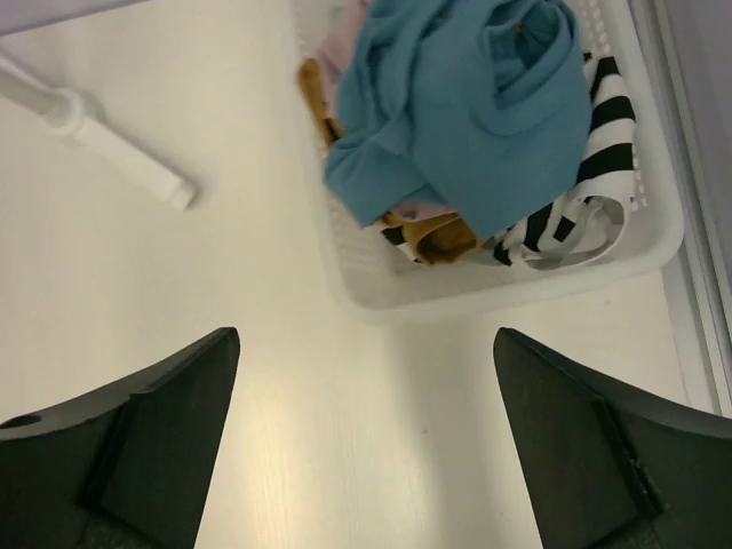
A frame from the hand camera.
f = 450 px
Prompt: what is distance of the white plastic laundry basket at (515,292) to the camera
Round it.
Response: 33 centimetres.

Prompt: Can you see whether the point at (167,488) or the point at (655,134) is farther from the camera?
Response: The point at (655,134).

Prompt: Can you tell how far the point at (358,499) is from the camera? Round it.
Response: 43 centimetres.

